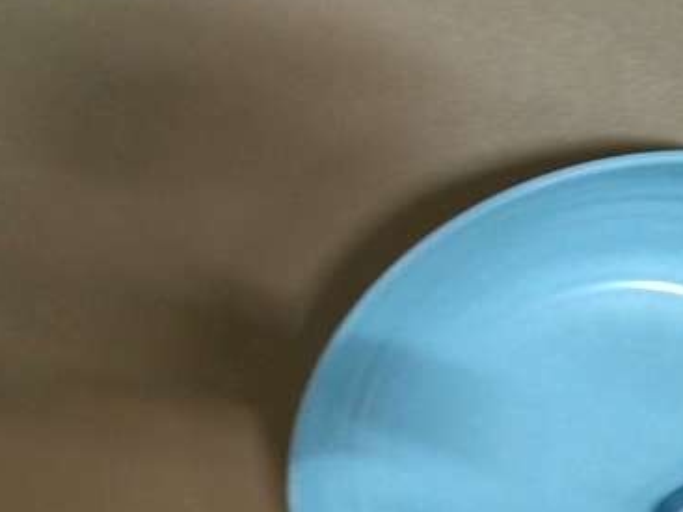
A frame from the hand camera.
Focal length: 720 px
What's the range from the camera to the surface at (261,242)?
Roughly 21.4cm from the viewpoint.
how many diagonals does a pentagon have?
five
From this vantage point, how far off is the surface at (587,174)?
Its depth is about 17.9cm.
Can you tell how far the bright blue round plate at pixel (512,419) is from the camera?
The bright blue round plate at pixel (512,419) sits about 21.8cm away.
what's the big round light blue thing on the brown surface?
a plate or shallow dish
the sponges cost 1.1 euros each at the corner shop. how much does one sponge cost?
each sponge costs 1.1 euros.
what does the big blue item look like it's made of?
it looks like something hard and smooth, maybe glazed ceramic or plastic.
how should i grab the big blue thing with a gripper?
pinch the rim gently, keep it level
